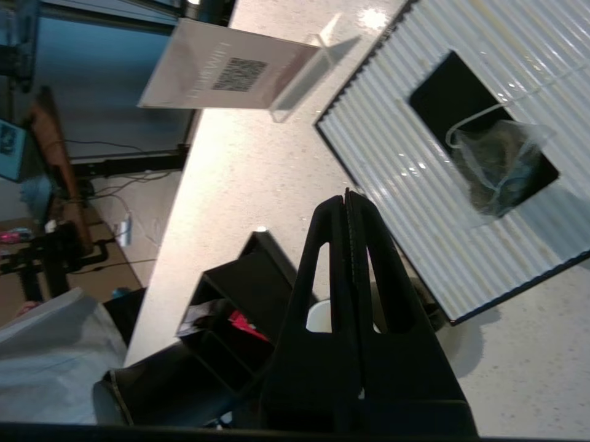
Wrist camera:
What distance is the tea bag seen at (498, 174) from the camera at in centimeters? About 15.9 centimetres.
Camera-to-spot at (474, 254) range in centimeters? Somewhere near 17.5 centimetres.
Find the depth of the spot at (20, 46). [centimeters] Looks like 109.8 centimetres.
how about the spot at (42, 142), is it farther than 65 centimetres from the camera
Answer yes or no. yes
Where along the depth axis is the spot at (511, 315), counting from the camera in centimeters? It's roughly 31.6 centimetres from the lens.
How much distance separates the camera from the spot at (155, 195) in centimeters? Around 226.3 centimetres.
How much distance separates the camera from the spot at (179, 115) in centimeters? Maybe 183.1 centimetres.
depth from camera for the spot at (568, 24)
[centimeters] The camera is 13.6 centimetres from the spot at (568, 24).
